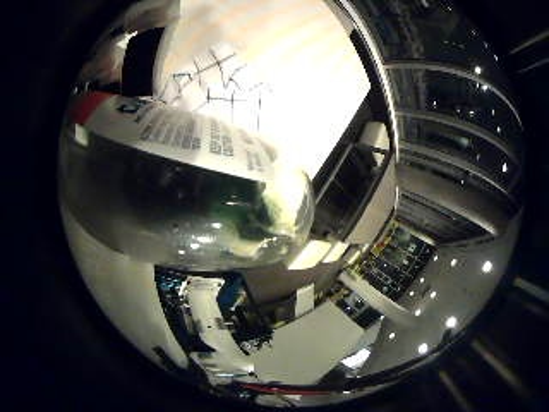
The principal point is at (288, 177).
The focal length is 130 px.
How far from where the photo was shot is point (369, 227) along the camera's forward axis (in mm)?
1209

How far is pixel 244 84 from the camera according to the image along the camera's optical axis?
0.802 ft

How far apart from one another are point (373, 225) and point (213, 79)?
177.2 cm

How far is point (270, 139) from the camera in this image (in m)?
0.333

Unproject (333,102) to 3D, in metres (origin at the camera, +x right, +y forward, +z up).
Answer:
(0.147, 0.411, 0.236)

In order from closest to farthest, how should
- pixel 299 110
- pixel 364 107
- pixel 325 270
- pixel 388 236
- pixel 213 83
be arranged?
pixel 213 83, pixel 299 110, pixel 364 107, pixel 325 270, pixel 388 236

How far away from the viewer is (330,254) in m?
1.663

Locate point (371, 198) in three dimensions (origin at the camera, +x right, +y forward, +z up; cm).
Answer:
(66.0, 95.5, -23.7)

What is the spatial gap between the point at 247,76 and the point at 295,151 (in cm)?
24.1

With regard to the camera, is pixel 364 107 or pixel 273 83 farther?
pixel 364 107

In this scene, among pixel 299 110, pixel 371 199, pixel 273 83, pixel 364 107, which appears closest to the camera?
pixel 273 83

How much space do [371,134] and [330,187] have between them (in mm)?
869

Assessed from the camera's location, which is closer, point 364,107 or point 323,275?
point 364,107

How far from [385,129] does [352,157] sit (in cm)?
60.0

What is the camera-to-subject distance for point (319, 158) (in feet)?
1.476

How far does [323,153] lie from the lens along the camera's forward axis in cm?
45.2

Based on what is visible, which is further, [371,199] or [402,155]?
[402,155]

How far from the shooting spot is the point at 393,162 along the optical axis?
1053mm

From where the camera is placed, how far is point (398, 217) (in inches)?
148.17

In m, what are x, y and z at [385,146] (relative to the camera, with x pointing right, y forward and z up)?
(1.305, 1.550, 0.319)

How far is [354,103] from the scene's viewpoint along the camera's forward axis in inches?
18.64

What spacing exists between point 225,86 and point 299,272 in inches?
90.78

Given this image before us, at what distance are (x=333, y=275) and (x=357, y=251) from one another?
92.2cm
